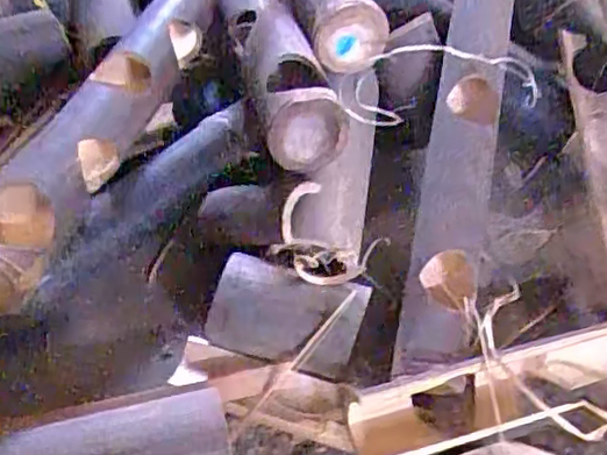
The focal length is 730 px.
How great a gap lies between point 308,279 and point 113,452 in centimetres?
21.1

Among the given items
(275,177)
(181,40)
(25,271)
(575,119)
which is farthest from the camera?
(181,40)

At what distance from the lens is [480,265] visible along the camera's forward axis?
0.698 meters

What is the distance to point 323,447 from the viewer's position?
606 millimetres

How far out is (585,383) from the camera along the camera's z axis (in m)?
0.657

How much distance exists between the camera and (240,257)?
0.639 m

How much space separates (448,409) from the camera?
62.1 cm

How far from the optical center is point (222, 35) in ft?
2.620

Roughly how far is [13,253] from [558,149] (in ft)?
1.753

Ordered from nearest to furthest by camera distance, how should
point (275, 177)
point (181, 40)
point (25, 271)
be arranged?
point (25, 271) → point (275, 177) → point (181, 40)

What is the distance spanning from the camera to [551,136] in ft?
2.479

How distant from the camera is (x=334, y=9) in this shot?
28.69 inches

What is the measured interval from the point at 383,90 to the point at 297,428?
0.352 meters

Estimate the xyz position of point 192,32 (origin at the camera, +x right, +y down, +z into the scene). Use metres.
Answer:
(-0.128, -0.224, 0.851)

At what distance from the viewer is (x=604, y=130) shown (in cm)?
74.4

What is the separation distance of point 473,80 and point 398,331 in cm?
26.5

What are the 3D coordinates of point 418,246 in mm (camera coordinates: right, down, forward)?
(103, 17, 657)

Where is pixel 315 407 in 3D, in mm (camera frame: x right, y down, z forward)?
(10, 153, 617)

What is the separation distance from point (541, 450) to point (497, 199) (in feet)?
0.883

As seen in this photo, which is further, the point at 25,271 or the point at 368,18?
the point at 368,18

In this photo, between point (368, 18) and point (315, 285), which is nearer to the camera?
point (315, 285)

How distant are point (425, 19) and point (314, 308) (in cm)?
35.9
